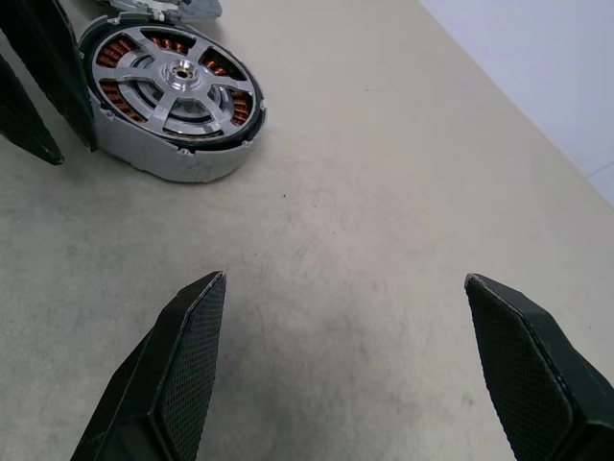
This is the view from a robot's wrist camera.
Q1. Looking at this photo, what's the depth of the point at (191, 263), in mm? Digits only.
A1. 174

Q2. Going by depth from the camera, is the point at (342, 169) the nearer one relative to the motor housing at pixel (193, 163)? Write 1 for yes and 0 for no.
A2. 0

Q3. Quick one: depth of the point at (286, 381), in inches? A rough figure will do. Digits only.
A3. 7

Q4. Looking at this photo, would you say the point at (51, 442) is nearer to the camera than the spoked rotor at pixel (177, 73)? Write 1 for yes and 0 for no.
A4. 1

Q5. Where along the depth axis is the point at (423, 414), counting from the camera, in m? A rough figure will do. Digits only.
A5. 0.20

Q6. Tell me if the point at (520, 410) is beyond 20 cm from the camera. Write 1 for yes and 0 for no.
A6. 0

